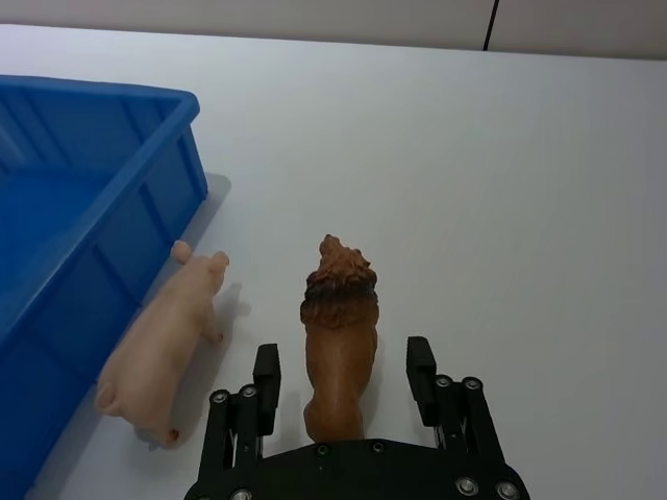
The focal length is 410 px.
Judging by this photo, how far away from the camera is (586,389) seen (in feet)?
0.664

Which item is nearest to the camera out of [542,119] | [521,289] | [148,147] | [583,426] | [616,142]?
[583,426]

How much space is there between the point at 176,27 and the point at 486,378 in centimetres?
51.8

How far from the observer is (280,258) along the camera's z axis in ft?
0.872

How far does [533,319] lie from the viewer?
0.231 meters

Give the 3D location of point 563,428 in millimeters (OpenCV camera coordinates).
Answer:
(108, 83, 190)

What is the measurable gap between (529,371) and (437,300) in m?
0.060

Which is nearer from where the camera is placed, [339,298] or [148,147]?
[339,298]

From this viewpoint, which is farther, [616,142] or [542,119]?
[542,119]

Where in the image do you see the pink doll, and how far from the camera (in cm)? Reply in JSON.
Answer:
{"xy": [166, 348], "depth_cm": 17.1}

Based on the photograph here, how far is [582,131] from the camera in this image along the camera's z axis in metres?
0.349

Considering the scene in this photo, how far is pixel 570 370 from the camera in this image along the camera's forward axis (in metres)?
0.209

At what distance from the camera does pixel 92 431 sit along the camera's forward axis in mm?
194

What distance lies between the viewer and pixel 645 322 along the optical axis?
0.745 feet

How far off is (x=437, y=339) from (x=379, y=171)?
149 mm

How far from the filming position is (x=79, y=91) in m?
0.267

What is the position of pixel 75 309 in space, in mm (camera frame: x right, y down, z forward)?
(-118, 28, 188)

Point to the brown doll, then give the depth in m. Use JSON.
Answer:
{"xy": [340, 313], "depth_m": 0.162}

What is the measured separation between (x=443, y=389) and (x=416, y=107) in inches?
11.65
